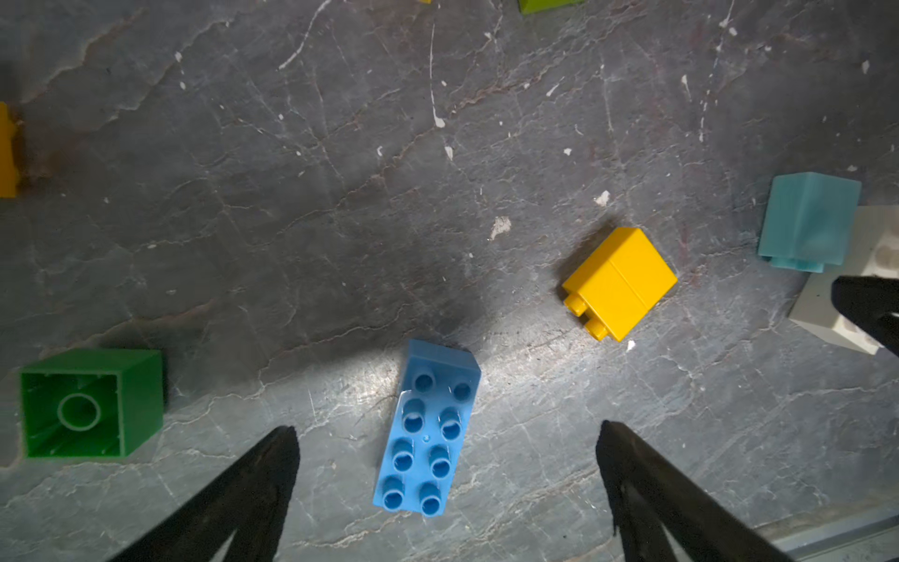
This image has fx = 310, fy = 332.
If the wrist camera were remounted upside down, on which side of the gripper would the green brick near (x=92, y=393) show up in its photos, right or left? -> right
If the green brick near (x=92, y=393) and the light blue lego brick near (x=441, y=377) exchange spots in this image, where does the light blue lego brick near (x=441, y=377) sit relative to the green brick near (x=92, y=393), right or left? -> left
